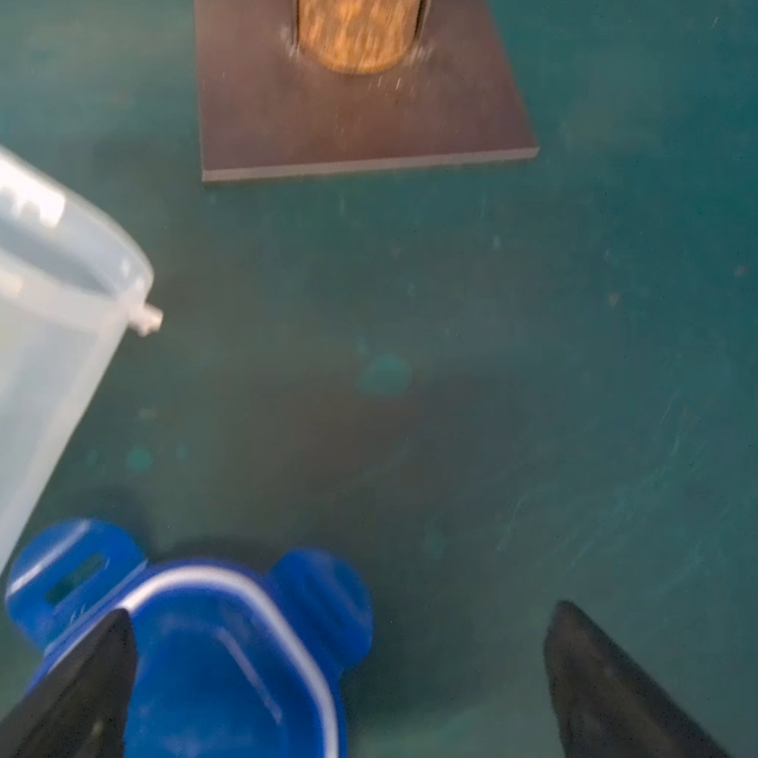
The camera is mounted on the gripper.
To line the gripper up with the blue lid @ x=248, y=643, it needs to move 1.0 inches to the left.
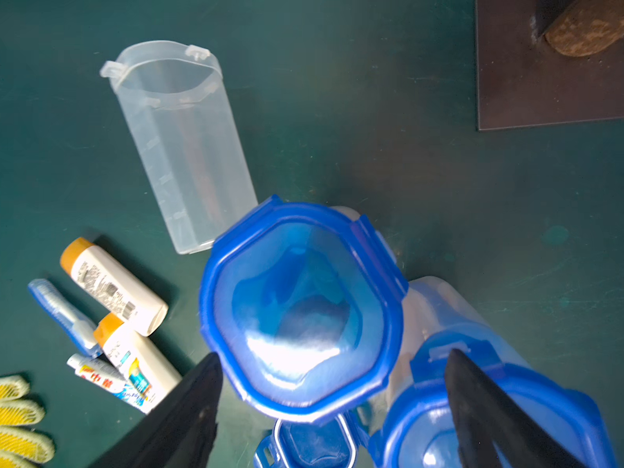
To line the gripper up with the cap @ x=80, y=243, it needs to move 10.2 inches to the left.
